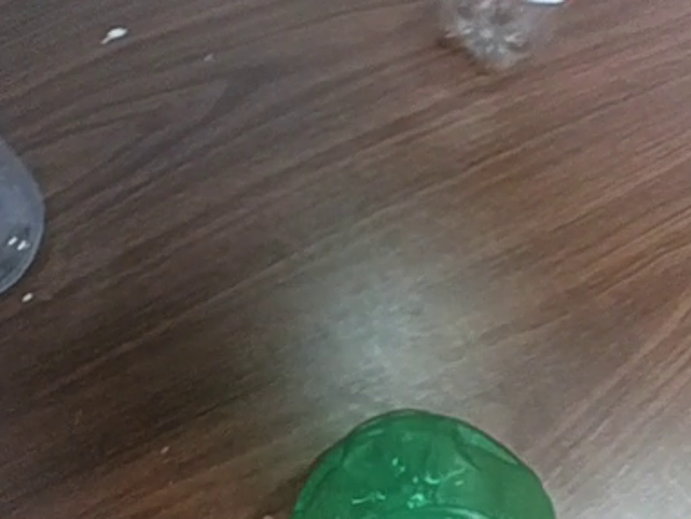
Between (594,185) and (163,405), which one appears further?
(594,185)

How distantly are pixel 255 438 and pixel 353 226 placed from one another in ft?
0.329

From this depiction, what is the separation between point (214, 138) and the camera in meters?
0.276

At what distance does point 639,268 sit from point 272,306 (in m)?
0.177

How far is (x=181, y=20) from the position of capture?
11.63 inches

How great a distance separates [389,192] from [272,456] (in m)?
0.127

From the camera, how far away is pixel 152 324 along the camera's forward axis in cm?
24.7

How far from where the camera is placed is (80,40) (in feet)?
0.941

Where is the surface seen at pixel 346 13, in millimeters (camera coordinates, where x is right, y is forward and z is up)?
(-2, 306, 130)

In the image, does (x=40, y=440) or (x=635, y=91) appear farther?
(x=635, y=91)

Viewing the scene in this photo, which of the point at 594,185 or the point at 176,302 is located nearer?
the point at 176,302

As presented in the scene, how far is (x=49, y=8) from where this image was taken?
0.960 feet

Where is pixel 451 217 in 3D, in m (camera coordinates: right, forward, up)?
(0.048, 0.274, 0.019)

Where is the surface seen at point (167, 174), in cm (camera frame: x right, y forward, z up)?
(-8.2, 26.8, 3.8)

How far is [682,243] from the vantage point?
0.283 metres

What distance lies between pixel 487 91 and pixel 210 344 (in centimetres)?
18.4

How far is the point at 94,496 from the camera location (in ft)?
0.730

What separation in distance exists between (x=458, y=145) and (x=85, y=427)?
212 millimetres

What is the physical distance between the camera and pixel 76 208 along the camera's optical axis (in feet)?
0.850

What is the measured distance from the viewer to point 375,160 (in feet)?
0.919

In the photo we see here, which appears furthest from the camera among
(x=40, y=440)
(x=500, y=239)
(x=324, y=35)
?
(x=324, y=35)

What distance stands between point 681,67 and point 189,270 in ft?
1.006

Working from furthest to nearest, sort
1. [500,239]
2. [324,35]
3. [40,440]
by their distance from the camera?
1. [324,35]
2. [500,239]
3. [40,440]
